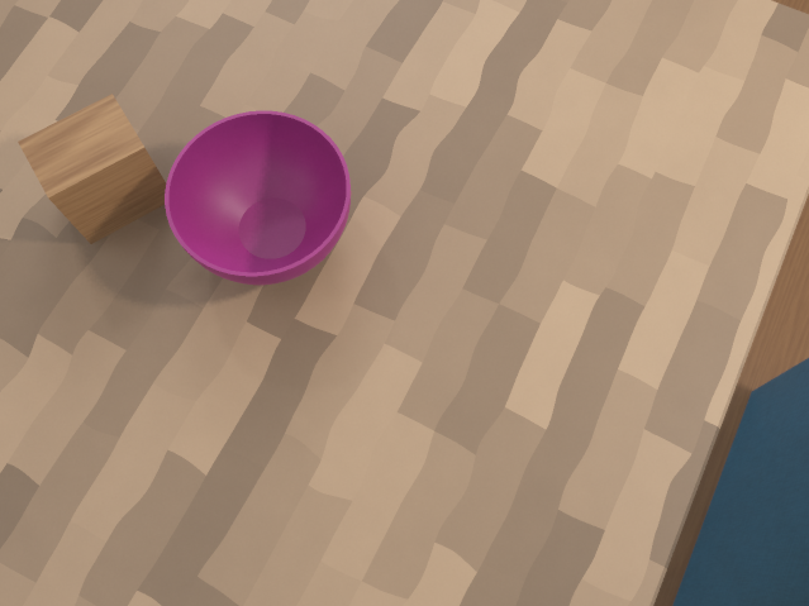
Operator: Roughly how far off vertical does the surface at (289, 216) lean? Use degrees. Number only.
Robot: 90
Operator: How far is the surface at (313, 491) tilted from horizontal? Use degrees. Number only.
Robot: 0
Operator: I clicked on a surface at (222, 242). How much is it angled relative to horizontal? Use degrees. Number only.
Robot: 41
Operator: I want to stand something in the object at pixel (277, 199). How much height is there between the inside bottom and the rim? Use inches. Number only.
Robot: 1.7
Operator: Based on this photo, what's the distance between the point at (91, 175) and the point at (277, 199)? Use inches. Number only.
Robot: 3.8
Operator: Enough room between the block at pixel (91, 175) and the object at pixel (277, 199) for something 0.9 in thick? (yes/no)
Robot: no
